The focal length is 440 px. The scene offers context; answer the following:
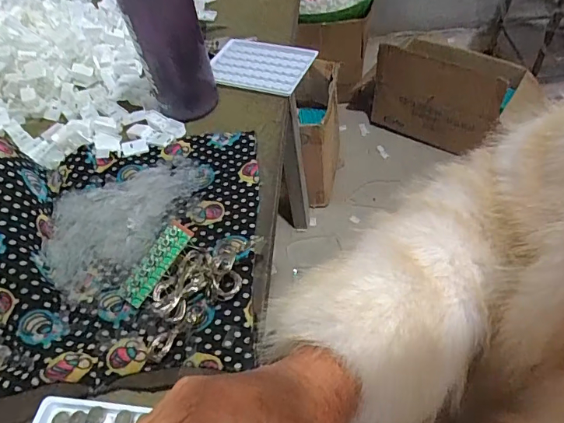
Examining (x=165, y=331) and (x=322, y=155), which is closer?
(x=165, y=331)

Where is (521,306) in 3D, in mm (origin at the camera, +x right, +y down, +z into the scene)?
(132, 52, 241)

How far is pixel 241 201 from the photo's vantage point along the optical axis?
0.420 meters

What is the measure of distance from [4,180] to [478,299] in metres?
0.400

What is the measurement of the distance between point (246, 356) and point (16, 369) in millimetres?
174

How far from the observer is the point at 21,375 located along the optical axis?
1.060 feet

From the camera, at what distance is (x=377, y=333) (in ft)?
0.783

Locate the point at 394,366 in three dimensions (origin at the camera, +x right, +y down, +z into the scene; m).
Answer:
(0.062, 0.085, 0.240)

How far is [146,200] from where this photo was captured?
0.428 m

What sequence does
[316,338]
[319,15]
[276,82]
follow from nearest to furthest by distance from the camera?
1. [316,338]
2. [276,82]
3. [319,15]

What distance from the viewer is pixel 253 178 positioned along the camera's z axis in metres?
0.437

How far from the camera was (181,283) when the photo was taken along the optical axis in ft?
1.177

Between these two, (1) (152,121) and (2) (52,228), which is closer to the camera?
(2) (52,228)

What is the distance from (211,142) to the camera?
0.480 m

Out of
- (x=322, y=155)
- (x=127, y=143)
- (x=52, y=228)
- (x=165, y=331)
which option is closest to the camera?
(x=165, y=331)

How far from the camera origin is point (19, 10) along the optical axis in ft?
1.964

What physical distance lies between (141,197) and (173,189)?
0.101 feet

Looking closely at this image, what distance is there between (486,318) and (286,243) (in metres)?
0.989

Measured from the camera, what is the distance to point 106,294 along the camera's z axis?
371mm

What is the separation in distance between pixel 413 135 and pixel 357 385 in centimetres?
128.5

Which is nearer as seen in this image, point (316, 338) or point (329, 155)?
point (316, 338)

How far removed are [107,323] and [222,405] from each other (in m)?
0.204

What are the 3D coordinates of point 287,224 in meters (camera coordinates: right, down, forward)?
(0.016, 0.037, 1.278)
